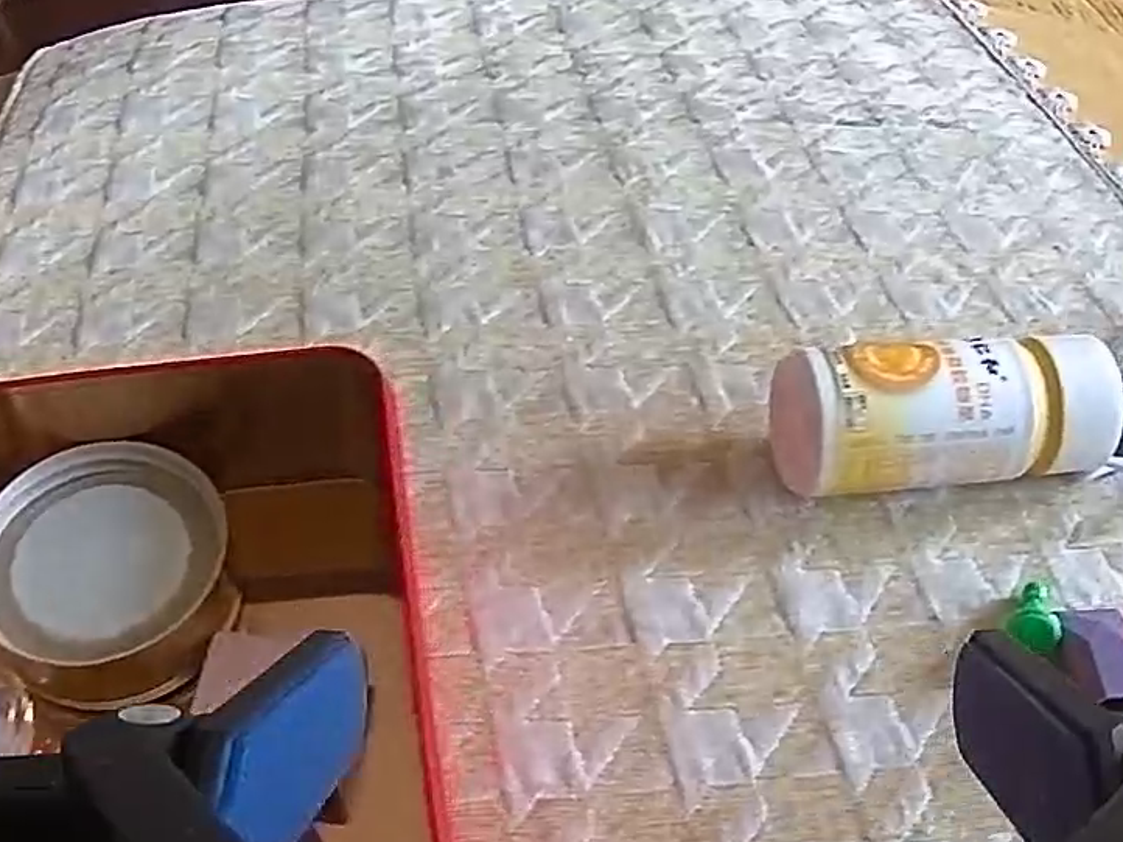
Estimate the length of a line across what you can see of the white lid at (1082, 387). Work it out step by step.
Physical size ≈ 4.2 cm
Edge pixels: (1078, 335), (1089, 468)
Apparent size = √((1089 − 1078)² + (468 − 335)²) = 133 px
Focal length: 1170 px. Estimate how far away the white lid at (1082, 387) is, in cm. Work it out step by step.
Depth = focal length × physical size / apparent size = 1170 × 4.2 / 133 = 36.9 cm
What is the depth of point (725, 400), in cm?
38.7
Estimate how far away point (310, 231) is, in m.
0.44
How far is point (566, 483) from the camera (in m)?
0.35
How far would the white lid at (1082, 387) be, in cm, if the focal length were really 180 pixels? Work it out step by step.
Depth = focal length × physical size / apparent size = 180 × 4.2 / 133 = 5.7 cm
